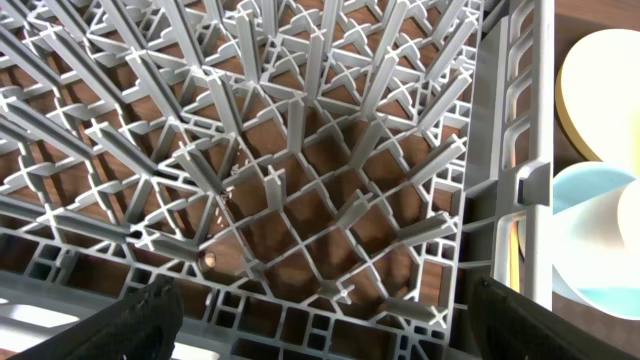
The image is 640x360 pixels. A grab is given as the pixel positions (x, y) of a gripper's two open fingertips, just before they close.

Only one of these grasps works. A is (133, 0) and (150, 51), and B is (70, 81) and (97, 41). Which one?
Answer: B

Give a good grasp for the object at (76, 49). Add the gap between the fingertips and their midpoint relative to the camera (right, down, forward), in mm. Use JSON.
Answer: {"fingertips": [[55, 65], [103, 55]], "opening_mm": 33, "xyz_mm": [-175, -86, 232]}

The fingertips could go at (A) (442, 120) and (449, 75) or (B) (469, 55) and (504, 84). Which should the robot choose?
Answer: A

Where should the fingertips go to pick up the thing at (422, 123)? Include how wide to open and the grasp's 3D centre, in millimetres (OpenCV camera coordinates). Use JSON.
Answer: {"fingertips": [[422, 73], [469, 123]], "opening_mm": 53, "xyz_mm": [94, -63, 249]}

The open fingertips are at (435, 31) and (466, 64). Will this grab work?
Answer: Yes

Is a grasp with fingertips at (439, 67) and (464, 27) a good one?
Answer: Yes

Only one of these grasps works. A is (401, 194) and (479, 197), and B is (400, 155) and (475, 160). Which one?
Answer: B

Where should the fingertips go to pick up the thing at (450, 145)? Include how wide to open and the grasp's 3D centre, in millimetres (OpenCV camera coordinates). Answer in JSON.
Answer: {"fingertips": [[418, 134], [456, 186]], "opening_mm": 46, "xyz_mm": [82, -15, 233]}

